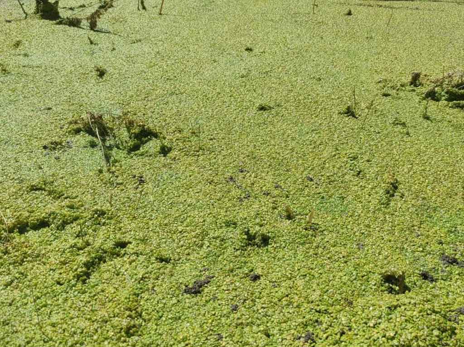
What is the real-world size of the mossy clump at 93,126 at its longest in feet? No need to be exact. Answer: 1 foot
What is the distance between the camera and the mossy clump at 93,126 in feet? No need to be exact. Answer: 12 feet
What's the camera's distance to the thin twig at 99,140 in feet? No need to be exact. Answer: 11 feet
